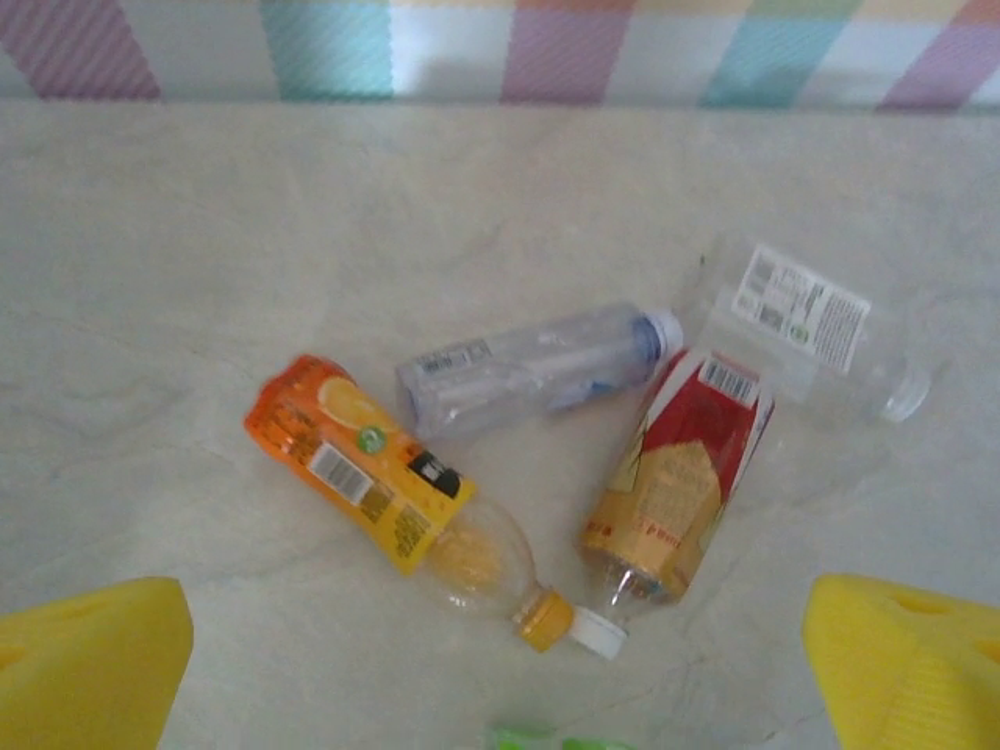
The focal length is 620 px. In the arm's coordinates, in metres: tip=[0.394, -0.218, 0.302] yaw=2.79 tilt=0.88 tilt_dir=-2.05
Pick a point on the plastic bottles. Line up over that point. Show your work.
Plastic bottles: at (383, 492)
Spot straight below the gripper: (421, 639)
Error right in the image ~ -0.023 m
Error up in the image ~ 0.069 m
Image right, in the arm's axes = (cos(yaw), sin(yaw)) = (cos(2.79), sin(2.79)) = (-0.939, 0.344)
Image up, in the arm's axes = (-sin(yaw), cos(yaw)) = (-0.344, -0.939)
Move = error right * image right + error up * image up = -0.023 * (-0.939, 0.344) + 0.069 * (-0.344, -0.939) = (-0.002, -0.073) m
New position = tip + move = (0.394, -0.218) + (-0.002, -0.073) = (0.392, -0.291) m
Length of the move = sqrt((-0.002)**2 + (-0.073)**2) = 0.073 m
Lined up before moving (within 0.02 m)? 0.073 >= 0.02, so no
